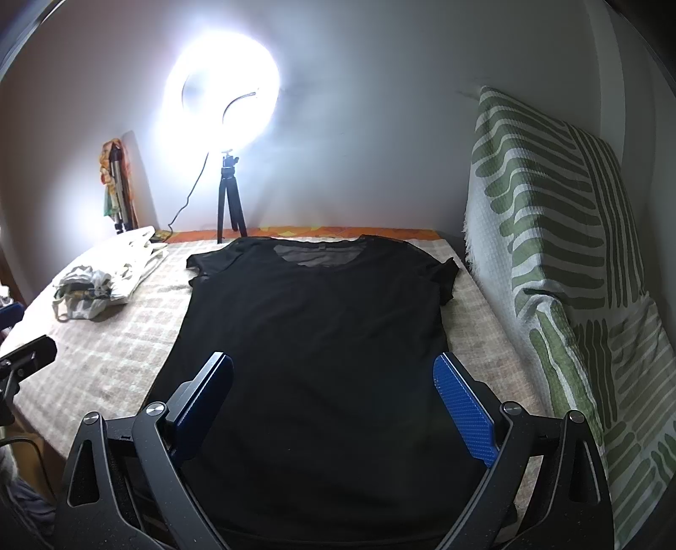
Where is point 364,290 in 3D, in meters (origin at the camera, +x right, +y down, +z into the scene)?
(0.047, 0.015, 0.398)

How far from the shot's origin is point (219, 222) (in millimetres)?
537

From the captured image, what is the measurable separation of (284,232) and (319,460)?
51.7 cm

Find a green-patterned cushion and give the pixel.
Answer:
(558, 254)

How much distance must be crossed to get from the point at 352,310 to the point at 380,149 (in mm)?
388

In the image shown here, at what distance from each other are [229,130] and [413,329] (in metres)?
0.506

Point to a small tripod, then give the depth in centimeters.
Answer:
[230,199], 51.8 centimeters

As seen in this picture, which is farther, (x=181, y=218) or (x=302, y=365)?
(x=181, y=218)

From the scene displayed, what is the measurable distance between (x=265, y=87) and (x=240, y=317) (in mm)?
427

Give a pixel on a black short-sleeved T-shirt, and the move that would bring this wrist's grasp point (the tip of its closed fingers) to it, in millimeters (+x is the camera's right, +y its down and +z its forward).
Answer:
(321, 321), offset (-17, 18, 212)

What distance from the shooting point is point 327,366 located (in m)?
0.281

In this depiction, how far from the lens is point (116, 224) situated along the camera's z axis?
0.565m

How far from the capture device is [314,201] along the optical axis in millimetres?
608

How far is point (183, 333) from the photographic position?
31.3 centimetres

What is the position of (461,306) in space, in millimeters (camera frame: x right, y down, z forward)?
(201, 41, 373)

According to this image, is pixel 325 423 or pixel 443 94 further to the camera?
pixel 443 94

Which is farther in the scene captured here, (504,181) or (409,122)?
(409,122)

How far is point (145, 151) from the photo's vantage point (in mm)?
502

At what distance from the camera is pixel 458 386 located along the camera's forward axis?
0.286 feet

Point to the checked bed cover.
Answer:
(110,347)

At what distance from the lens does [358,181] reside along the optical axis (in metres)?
0.577
